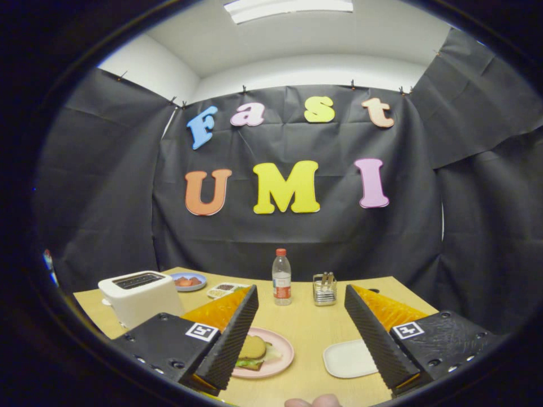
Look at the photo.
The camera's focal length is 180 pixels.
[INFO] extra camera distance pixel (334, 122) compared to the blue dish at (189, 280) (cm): 27.6
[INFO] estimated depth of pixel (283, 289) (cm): 54.5
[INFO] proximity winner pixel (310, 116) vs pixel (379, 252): pixel (379, 252)
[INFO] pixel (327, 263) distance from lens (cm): 89.6
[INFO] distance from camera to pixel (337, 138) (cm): 96.2
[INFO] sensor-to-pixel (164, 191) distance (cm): 105.3
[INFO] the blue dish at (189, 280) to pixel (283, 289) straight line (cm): 45.4
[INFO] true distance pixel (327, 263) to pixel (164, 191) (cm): 112.2
